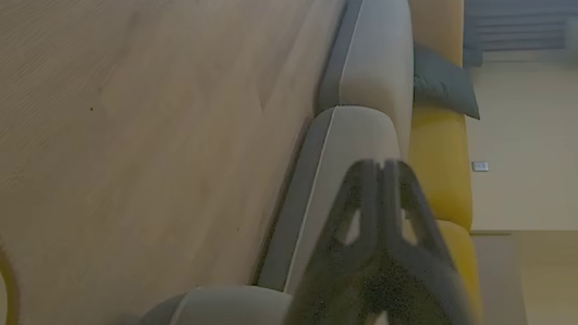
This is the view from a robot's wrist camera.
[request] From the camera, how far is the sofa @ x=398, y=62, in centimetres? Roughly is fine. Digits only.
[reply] 231
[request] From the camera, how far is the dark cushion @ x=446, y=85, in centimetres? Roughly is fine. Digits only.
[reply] 294
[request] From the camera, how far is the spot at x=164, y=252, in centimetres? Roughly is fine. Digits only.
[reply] 107
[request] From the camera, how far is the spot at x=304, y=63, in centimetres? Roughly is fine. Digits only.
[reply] 204
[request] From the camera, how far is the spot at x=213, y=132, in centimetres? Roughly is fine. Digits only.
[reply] 128
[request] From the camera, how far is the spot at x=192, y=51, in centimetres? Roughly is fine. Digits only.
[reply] 116
